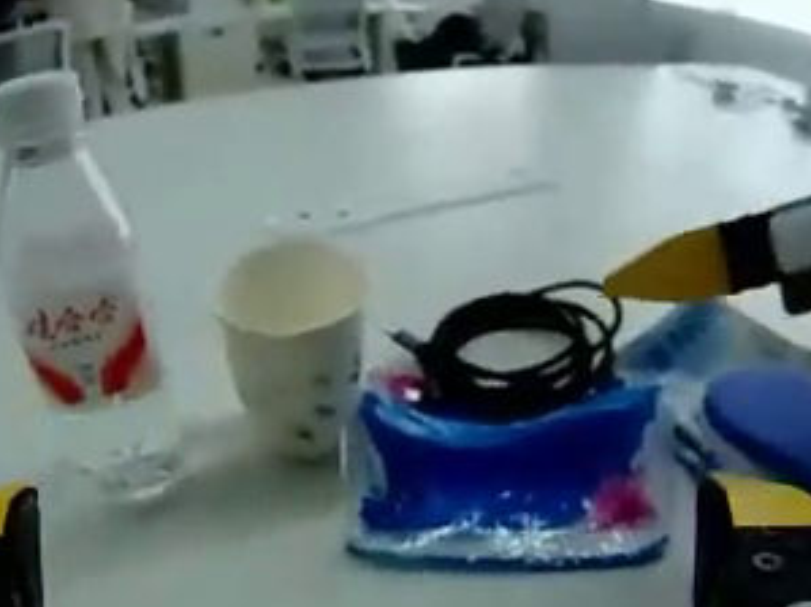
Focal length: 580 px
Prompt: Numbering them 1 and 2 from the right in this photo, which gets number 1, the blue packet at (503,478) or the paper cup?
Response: the blue packet

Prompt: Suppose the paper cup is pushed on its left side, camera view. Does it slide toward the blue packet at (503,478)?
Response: yes

